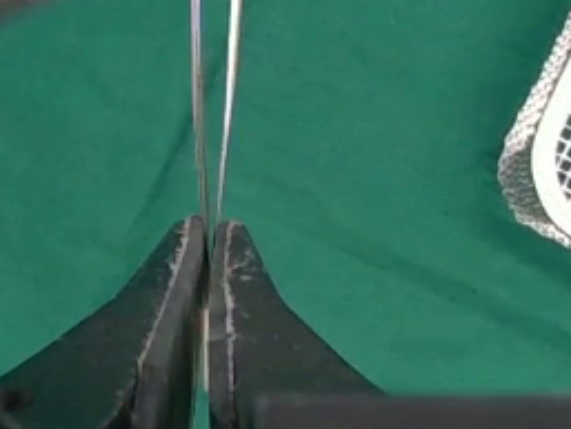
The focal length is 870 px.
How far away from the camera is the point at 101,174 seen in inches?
12.71

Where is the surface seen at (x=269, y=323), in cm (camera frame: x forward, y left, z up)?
(9.9, 0.2, -1.2)

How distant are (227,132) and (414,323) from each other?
0.319 feet

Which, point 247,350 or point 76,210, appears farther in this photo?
point 76,210

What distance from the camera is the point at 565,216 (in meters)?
0.254

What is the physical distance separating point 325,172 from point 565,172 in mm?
87

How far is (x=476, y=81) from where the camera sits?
0.323 metres

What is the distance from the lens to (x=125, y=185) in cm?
32.3

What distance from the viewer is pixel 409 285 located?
32.2cm

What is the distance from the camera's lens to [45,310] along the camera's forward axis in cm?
32.2

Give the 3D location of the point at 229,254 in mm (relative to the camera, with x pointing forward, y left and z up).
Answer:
(124, 8, -5)

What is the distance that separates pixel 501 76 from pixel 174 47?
12.2cm

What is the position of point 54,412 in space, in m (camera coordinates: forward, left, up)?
(0.071, 0.019, -0.016)

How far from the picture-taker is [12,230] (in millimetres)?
322

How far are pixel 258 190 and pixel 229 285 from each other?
213 mm

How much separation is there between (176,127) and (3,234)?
76mm

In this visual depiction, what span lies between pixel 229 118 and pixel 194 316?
0.724 feet

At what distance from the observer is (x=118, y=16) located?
32.4 cm

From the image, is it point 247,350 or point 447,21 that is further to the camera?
point 447,21

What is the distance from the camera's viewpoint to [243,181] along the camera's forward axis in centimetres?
32.3
